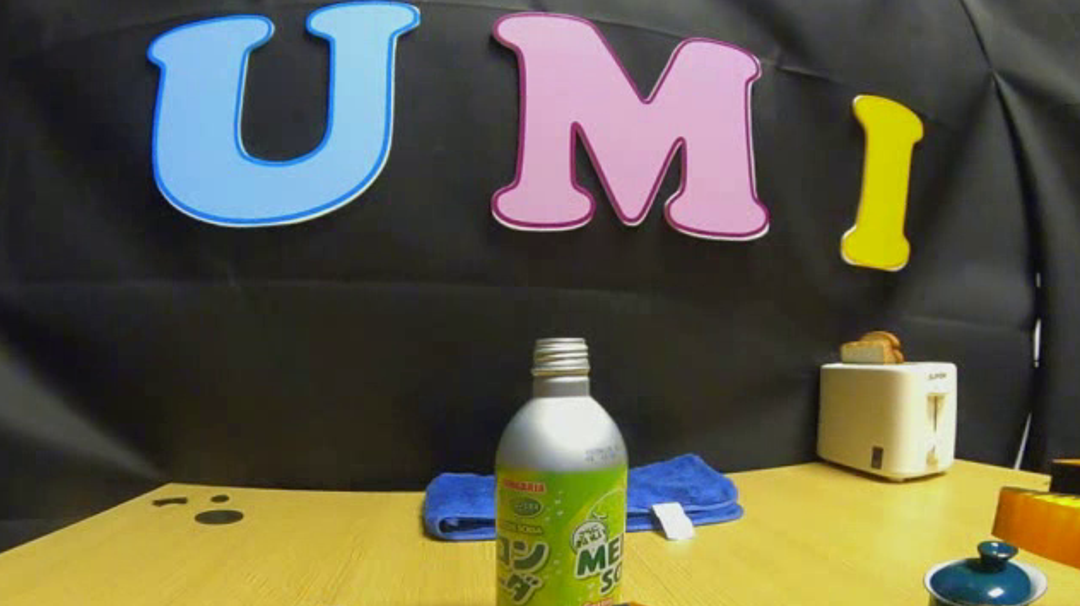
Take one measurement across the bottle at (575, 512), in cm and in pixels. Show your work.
Actual span ≈ 5.2 cm
Opposite edges: (496, 512), (624, 512)
Apparent span = 624 - 496 = 128 px
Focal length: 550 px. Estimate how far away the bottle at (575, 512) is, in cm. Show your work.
Distance = focal length · actual span / apparent span = 550 · 5.2 / 128 = 22.3 cm
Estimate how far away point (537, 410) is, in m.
0.223
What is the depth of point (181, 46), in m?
0.471
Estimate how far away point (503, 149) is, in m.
0.528
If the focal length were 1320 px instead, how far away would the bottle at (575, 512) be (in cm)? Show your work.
Distance = focal length · actual span / apparent span = 1320 · 5.2 / 128 = 53.6 cm
